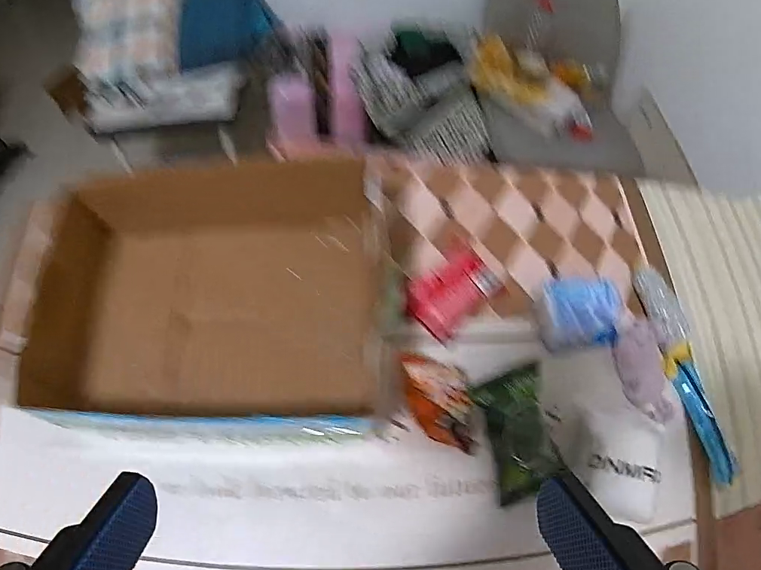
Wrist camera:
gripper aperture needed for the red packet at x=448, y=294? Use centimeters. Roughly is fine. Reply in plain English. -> I'd put it at 6 cm.
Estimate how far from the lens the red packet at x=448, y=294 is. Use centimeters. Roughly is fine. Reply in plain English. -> Its depth is about 44 cm.
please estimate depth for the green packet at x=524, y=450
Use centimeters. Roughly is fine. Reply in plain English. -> It's 38 cm away.
